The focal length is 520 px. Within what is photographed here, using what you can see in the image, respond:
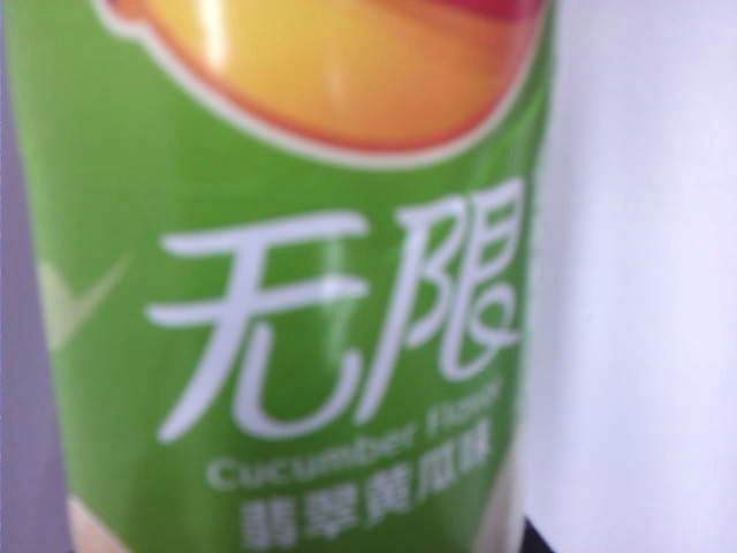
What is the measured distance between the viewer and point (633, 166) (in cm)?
27.2

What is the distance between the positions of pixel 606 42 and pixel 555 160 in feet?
0.227

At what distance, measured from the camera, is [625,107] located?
0.908 ft

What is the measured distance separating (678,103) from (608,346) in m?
0.129

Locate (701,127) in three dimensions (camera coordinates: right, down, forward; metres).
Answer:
(0.162, -0.075, 0.263)

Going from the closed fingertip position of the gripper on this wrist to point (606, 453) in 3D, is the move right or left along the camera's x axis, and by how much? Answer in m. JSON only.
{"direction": "right", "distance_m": 0.122}

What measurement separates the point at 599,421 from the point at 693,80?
180 mm

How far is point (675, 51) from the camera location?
272mm

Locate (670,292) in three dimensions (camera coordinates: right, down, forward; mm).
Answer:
(144, 7, 259)

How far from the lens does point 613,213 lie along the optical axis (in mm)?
273

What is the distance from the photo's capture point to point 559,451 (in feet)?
0.879

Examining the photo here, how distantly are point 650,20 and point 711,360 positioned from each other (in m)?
0.179

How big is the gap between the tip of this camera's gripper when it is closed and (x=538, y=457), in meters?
0.206

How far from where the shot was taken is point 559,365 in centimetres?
27.3

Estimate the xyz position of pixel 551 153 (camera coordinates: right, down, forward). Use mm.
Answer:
(95, -68, 288)

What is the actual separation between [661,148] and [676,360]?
0.107 meters

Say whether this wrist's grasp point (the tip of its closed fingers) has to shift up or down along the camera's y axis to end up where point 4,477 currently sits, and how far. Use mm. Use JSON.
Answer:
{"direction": "down", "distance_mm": 151}

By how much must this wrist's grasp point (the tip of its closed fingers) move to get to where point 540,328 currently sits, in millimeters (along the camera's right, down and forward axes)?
(96, -11, 183)

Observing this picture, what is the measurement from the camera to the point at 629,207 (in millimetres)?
270

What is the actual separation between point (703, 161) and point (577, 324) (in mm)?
101

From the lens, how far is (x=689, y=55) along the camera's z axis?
0.269m

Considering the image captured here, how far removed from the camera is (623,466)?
25.7 centimetres
